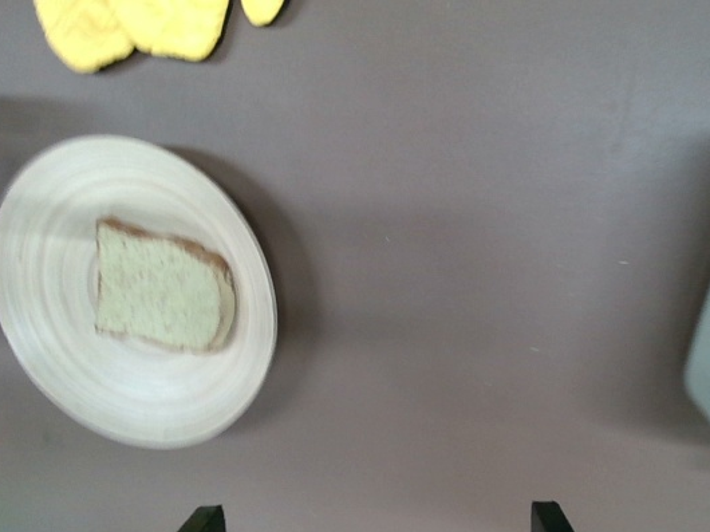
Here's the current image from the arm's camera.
how far away is the plate from the camera in this shot
(a) 81.6 cm
(b) 24.5 cm
(c) 54.6 cm
(d) 36.5 cm
(c) 54.6 cm
check: width of the bread at 166,295 < 20 cm?
(a) Yes
(b) No
(a) Yes
I'm curious how wide the plate is.
(a) 14.1 cm
(b) 30.3 cm
(b) 30.3 cm
How far back from the lens is the bread at 166,295?
(a) 23.9 cm
(b) 49.0 cm
(c) 11.7 cm
(b) 49.0 cm
